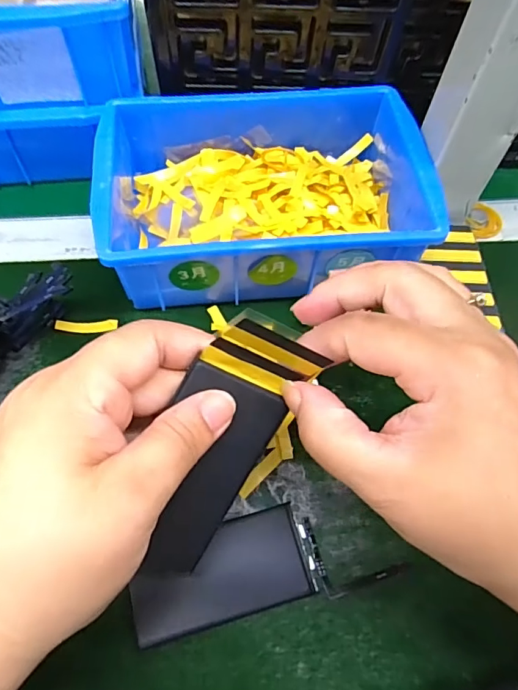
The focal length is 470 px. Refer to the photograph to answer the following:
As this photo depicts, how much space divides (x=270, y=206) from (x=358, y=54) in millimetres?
110

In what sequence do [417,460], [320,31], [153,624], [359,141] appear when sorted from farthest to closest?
[359,141] > [320,31] > [153,624] > [417,460]

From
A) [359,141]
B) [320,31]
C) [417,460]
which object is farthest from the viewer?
[359,141]

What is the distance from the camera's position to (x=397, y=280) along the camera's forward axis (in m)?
0.171

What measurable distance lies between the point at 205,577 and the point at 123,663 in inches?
1.89

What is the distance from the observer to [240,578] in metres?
0.226

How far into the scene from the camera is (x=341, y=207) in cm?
31.1

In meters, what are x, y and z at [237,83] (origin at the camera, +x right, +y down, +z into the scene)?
(-0.014, -0.177, 0.318)

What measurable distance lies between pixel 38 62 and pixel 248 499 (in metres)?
0.283

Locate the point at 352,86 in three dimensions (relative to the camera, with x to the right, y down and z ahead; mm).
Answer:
(63, -174, 315)

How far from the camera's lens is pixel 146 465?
0.141 metres

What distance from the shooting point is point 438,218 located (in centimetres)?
26.4

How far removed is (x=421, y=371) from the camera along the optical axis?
14.6cm

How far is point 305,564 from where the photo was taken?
9.08 inches

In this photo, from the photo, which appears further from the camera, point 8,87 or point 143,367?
point 8,87

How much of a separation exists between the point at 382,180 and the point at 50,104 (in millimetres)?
232

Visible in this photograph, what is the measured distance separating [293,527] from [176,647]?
75mm

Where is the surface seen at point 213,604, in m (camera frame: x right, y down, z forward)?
(-0.021, 0.122, 0.220)

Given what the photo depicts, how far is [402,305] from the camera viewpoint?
171 mm

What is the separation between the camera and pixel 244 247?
0.255 meters

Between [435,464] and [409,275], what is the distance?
0.067 m

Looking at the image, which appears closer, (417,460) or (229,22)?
(417,460)

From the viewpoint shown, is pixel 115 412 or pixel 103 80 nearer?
pixel 115 412
